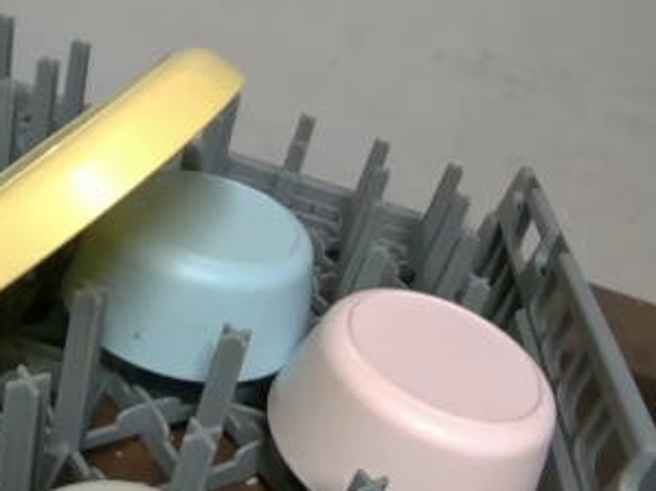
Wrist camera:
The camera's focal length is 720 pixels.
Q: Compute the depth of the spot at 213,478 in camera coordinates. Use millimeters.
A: About 295 millimeters from the camera.
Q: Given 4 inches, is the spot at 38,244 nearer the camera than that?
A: No
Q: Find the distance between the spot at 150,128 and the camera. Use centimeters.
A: Maybe 22.0 centimeters.
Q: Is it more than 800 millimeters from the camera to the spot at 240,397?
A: No
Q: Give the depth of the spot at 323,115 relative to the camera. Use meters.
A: The camera is 0.590 meters from the spot at 323,115.
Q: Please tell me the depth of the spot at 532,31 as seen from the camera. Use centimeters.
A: Somewhere near 55.7 centimeters.
